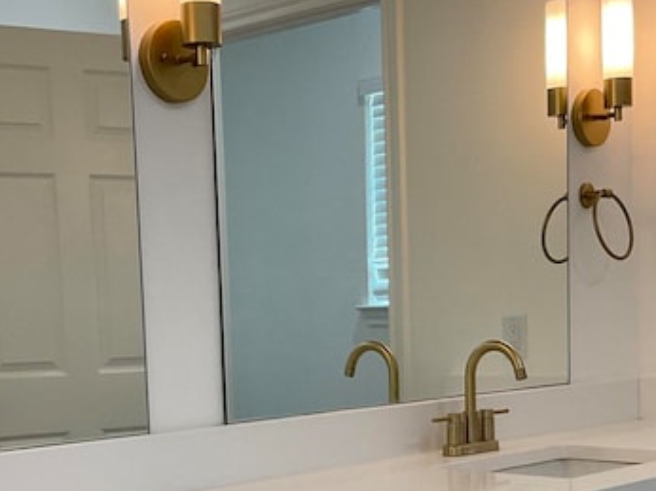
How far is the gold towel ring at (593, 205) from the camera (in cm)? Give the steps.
Edges: (588, 182), (626, 261)
Physical size: about 19.1 cm
Size in the image = sqrt((626 - 588)^2 + (261 - 182)^2) = 88 px
Focal length: about 1310 px
Depth = focal length * physical size / size in the image = 1310 * 19.1 / 88 = 284.3 cm
